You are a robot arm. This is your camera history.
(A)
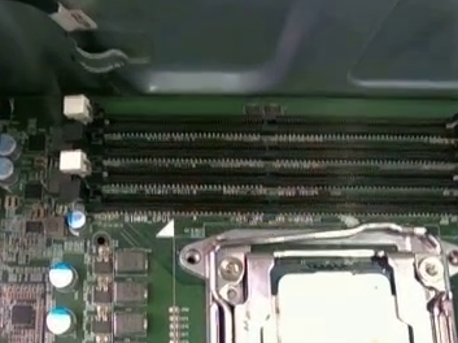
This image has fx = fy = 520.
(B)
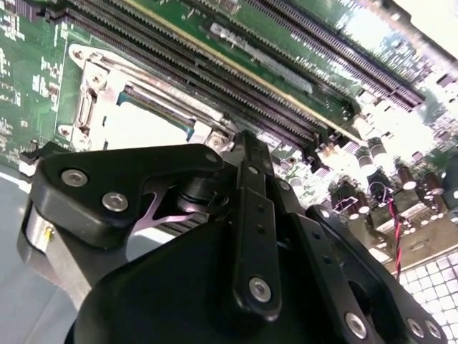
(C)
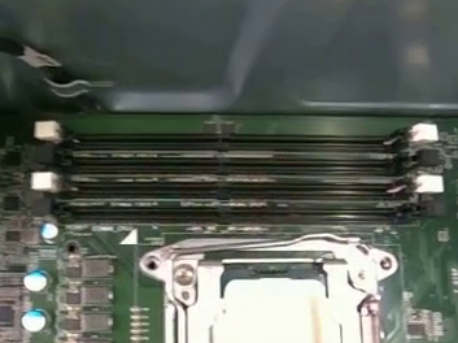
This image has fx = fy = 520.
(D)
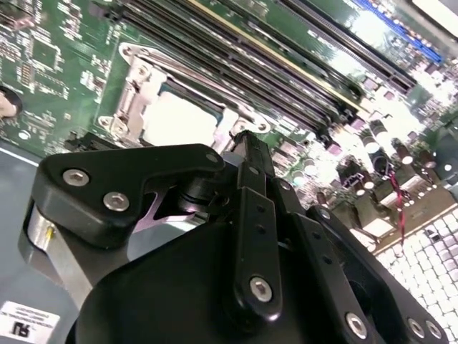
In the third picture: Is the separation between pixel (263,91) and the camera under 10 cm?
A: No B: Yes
A
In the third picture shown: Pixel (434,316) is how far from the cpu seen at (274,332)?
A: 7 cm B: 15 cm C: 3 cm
A
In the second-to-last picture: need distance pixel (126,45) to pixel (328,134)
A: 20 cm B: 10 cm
B
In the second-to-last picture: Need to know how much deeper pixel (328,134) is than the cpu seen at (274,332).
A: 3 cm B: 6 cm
A
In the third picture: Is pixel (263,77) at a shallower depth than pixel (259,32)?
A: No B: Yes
A
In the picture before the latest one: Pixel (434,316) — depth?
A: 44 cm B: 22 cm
B
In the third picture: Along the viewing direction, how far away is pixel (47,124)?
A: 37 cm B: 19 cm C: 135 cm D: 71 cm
B
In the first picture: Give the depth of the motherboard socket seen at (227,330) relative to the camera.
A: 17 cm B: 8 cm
A
